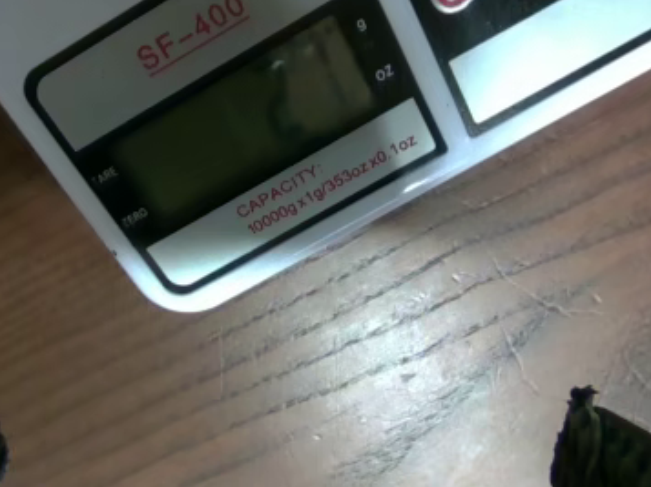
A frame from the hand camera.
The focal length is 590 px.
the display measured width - 2.1 centimetres
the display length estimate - 5.2 centimetres
